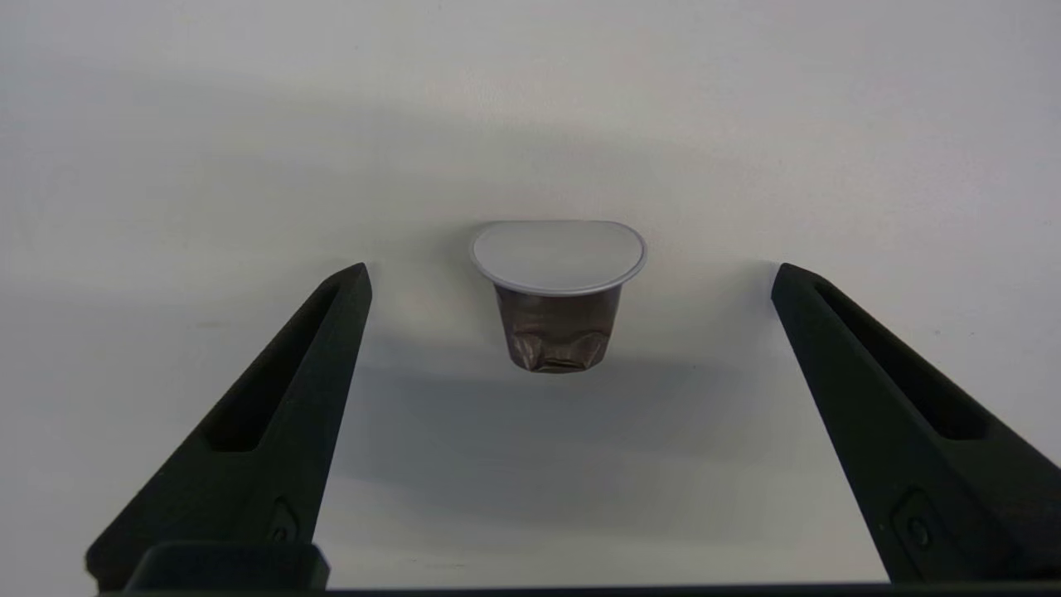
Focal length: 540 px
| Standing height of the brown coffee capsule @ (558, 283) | 33 millimeters. |
